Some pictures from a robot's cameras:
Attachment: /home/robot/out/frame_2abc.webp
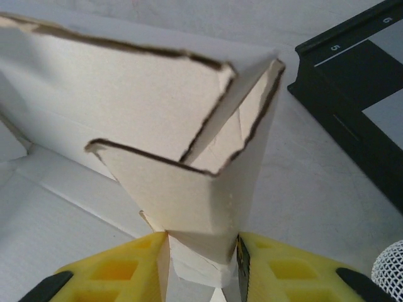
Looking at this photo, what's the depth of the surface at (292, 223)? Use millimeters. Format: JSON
{"result_mm": 156}

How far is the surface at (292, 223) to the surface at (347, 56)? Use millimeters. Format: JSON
{"result_mm": 110}

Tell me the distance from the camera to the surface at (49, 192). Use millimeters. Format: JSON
{"result_mm": 198}

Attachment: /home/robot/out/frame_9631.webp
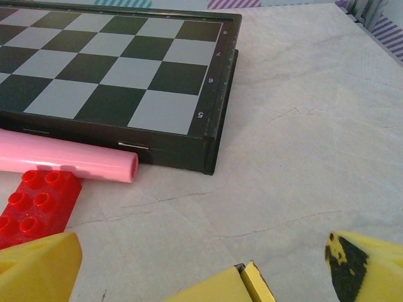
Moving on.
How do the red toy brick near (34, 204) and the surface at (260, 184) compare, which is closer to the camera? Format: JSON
{"result": "red toy brick near (34, 204)"}

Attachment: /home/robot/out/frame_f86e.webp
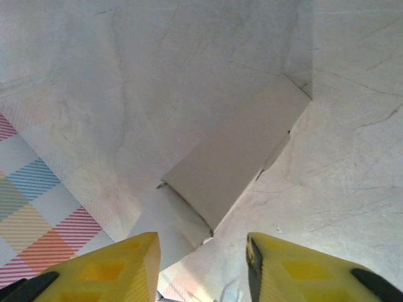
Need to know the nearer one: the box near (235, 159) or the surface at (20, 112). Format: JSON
{"result": "box near (235, 159)"}

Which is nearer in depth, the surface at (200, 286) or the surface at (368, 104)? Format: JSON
{"result": "surface at (368, 104)"}

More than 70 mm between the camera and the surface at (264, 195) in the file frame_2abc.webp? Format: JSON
{"result": true}

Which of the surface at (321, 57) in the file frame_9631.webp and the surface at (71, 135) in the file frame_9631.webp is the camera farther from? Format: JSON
{"result": "surface at (321, 57) in the file frame_9631.webp"}

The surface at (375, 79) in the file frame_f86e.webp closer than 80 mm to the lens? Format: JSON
{"result": false}

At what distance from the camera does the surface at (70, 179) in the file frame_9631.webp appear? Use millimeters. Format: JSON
{"result_mm": 166}

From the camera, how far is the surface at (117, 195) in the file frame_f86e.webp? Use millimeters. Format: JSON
{"result_mm": 462}

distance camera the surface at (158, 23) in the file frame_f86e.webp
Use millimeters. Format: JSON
{"result_mm": 210}

